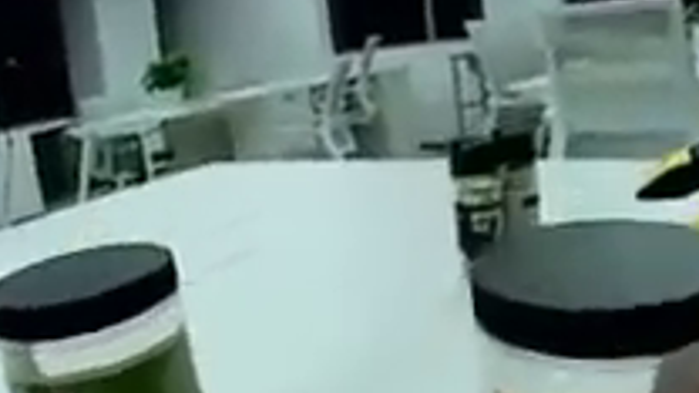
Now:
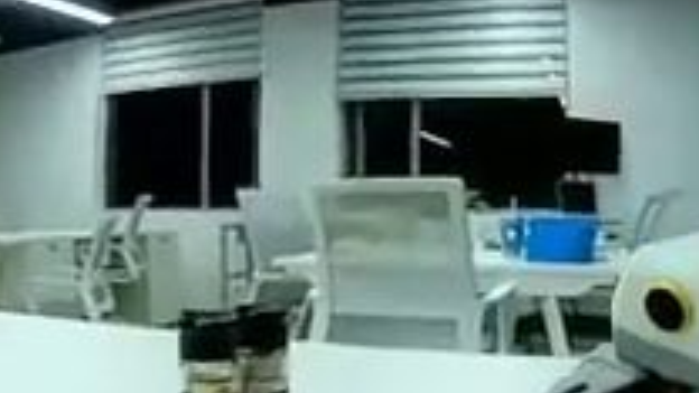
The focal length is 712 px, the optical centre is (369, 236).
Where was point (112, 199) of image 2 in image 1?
[341, 43]
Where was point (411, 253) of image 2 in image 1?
[638, 71]
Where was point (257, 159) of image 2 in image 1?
out of view
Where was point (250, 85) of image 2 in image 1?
out of view
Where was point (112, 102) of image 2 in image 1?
out of view
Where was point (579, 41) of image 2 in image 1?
out of view
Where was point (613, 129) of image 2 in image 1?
out of view
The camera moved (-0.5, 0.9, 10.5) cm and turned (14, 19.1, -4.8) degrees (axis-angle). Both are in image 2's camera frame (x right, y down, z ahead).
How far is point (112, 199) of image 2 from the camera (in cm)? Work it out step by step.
Match in image 1: (341, 43)
Lens distortion: too large to triangulate
Depth by eye ≈ 528.6 cm
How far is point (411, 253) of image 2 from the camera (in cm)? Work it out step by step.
Match in image 1: (638, 71)
Lens distortion: too large to triangulate
Depth by eye ≈ 190.6 cm
